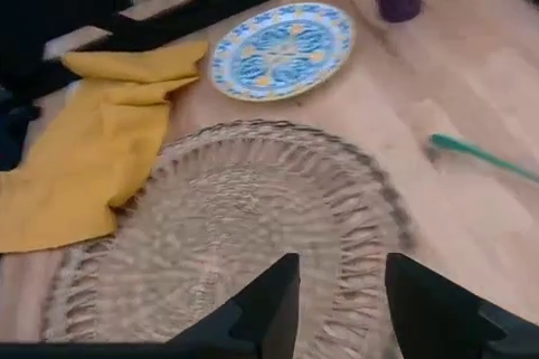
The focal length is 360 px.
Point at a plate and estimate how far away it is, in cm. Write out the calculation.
Position in the image: (284, 50)
Edges: (216, 85), (349, 19)
Size in pixels = √((349 − 216)² + (85 − 19)²) = 148 px
Actual size ≈ 20.6 cm
Depth = focal length × actual size ÷ size in pixels = 360 × 20.6 ÷ 148 = 50.1 cm
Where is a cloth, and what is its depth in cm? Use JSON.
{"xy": [79, 173], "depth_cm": 46.3}
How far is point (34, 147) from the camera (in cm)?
52.8
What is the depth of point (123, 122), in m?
0.471
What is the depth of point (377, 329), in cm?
29.1
